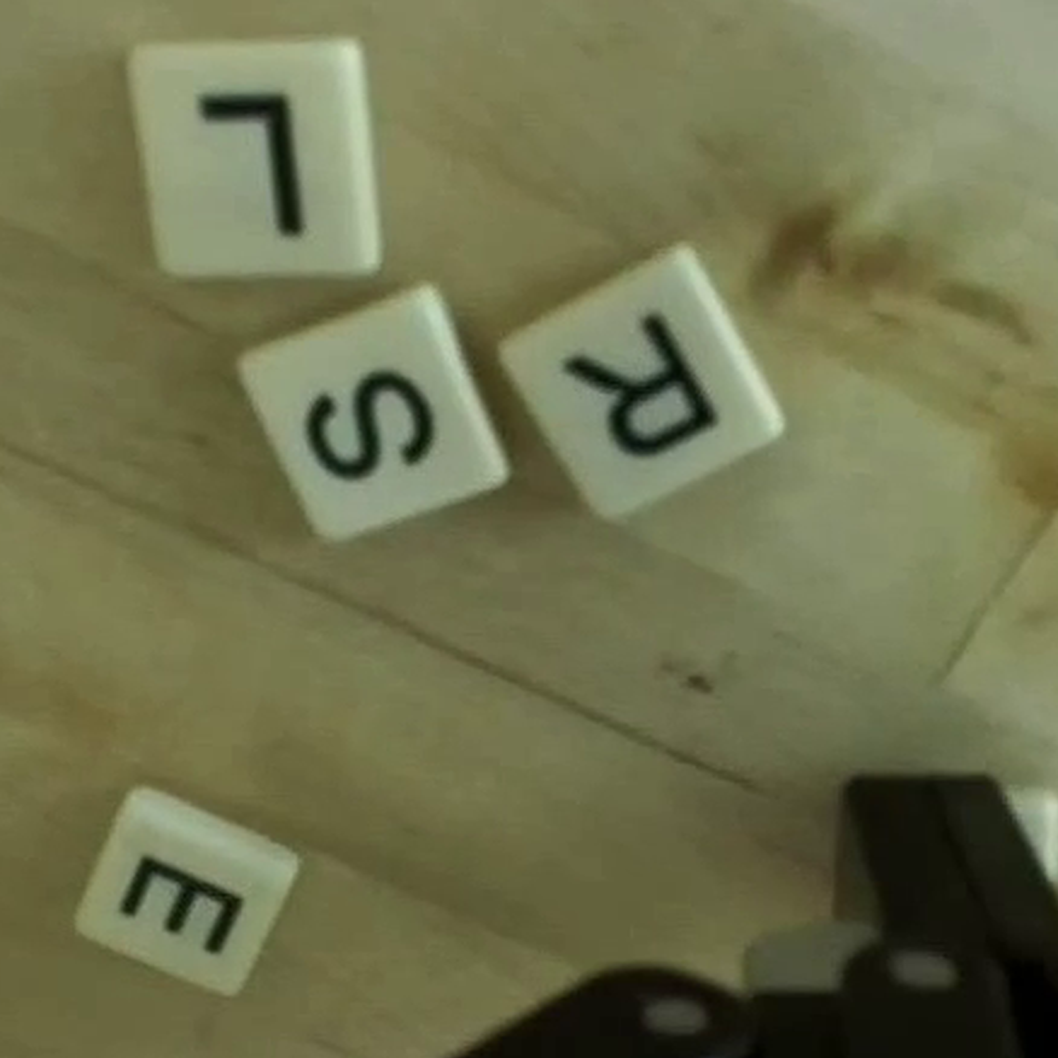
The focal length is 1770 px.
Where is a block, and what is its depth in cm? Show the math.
Pixel: (638, 378)
Edges: (549, 438), (740, 335)
Size in the image = √((740 - 549)² + (438 - 335)²) = 217 px
Actual size ≈ 1.9 cm
Distance from the camera = focal length × actual size / size in the image = 1770 × 1.9 / 217 = 15.5 cm
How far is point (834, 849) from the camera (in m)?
0.18
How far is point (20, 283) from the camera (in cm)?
15.6
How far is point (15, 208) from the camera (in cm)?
15.3
